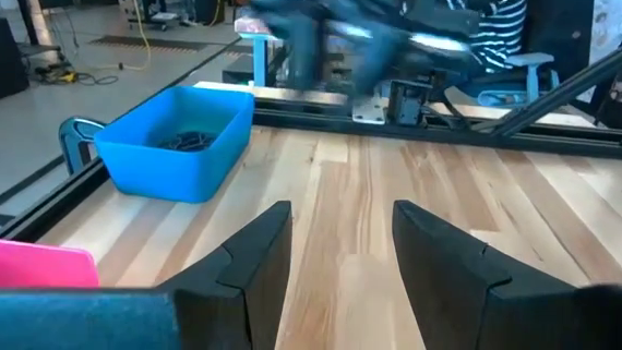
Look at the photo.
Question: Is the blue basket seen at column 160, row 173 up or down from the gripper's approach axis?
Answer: Down

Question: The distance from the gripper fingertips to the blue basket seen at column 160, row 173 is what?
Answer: 0.300 meters

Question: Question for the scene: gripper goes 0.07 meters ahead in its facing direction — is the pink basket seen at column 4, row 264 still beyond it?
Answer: Yes

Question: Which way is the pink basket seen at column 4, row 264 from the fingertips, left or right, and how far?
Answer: 0.214 meters left

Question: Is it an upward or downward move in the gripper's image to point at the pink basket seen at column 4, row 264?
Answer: Down

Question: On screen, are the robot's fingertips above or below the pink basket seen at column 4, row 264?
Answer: Above

